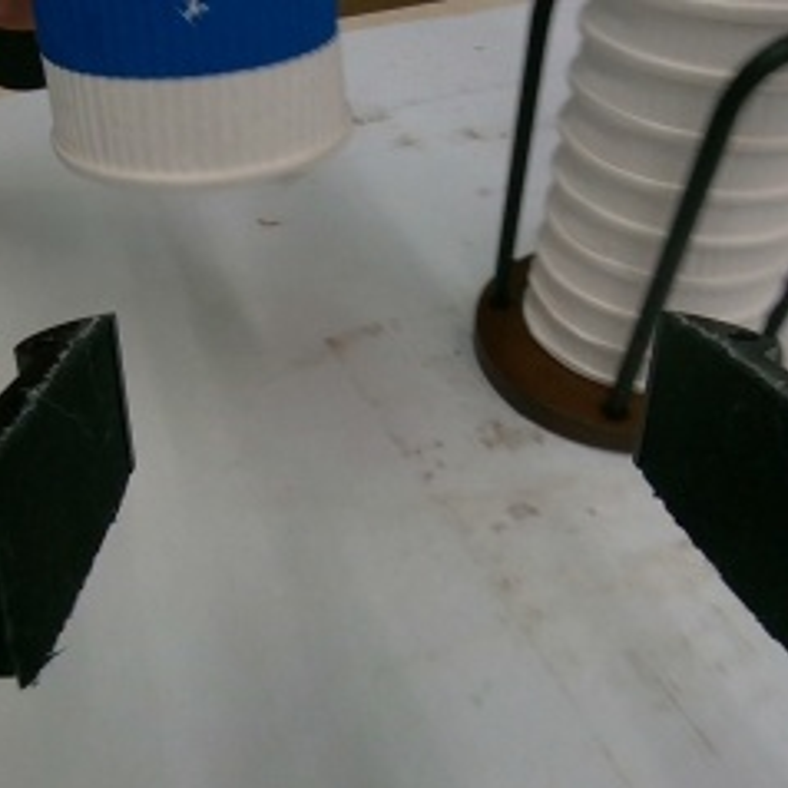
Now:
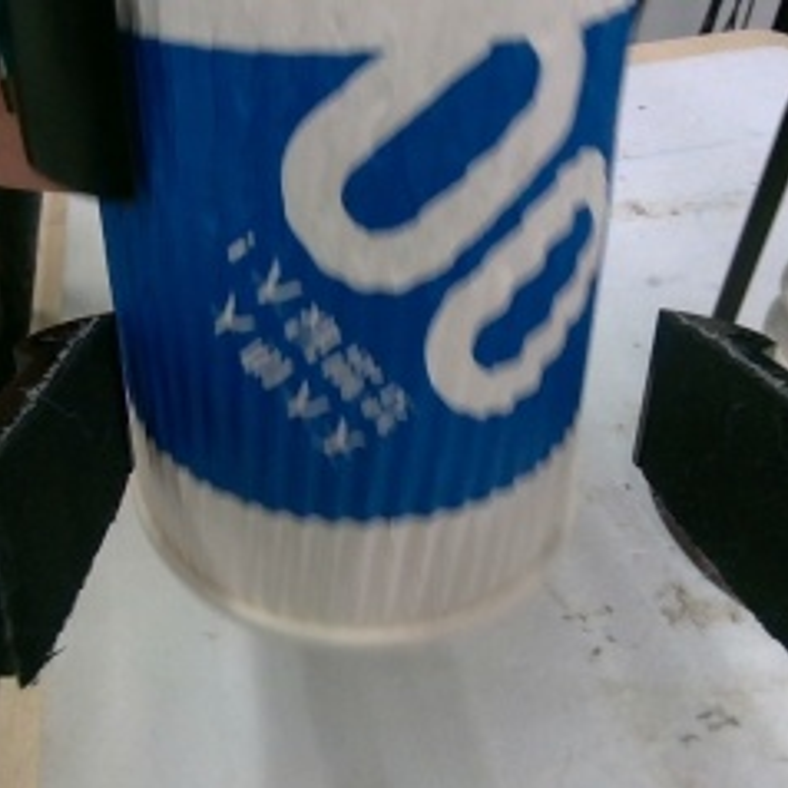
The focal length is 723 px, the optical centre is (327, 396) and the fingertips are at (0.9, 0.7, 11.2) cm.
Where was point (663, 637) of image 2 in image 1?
[482, 459]
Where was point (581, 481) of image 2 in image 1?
[418, 354]
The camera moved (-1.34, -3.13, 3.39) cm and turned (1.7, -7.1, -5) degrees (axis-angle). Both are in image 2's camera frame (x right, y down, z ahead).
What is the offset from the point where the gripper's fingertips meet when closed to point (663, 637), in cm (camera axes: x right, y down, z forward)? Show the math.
Match in image 1: (482, 459)
Lens distortion: small
Corrected for the turn = (482, 459) rotated by (-1.7, 7.1, 5) degrees = (572, 501)
Disparity in y = 501 − 637 = -136 px
Pixels from centre = 501 − 396 = 105 px
Depth = (focal length × move down − pixels from centre × move ahead) ÷ disparity = (723 × (-3.13) − 105 × 3.39) ÷ (-136) = (-2262.99 − 355.95) ÷ (-136) = -2618.94 ÷ (-136) = 19.3 cm
Right of the camera = (x − centre x) × depth ÷ focal length = (663 − 327) × 19.3 ÷ 723 = 9.0 cm
Down from the camera = (y − centre y) × depth ÷ focal length = (637 − 396) × 19.3 ÷ 723 = 6.4 cm
From the fingertips = (right, down, depth) − fingertips = (9.0, 6.4, 19.3) − (0.9, 0.7, 11.2) = (8.1, 5.7, 8.1) cm
Between the fingers? no
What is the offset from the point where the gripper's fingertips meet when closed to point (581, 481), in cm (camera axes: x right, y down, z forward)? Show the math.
Match in image 1: (418, 354)
Lens distortion: small
Corrected for the turn = (418, 354) rotated by (-1.7, 7.1, 5) degrees = (513, 387)
Disparity in y = 387 − 481 = -94 px
Pixels from centre = 387 − 396 = -9 px
Depth = (focal length × move down − pixels from centre × move ahead) ÷ disparity = (723 × (-3.13) − (-9) × 3.39) ÷ (-94) = (-2262.99 − (-30.51)) ÷ (-94) = -2232.48 ÷ (-94) = 23.7 cm
Right of the camera = (x − centre x) × depth ÷ focal length = (581 − 327) × 23.7 ÷ 723 = 8.3 cm
Down from the camera = (y − centre y) × depth ÷ focal length = (481 − 396) × 23.7 ÷ 723 = 2.8 cm
From the fingertips = (right, down, depth) − fingertips = (8.3, 2.8, 23.7) − (0.9, 0.7, 11.2) = (7.4, 2.1, 12.5) cm
Between the fingers? no
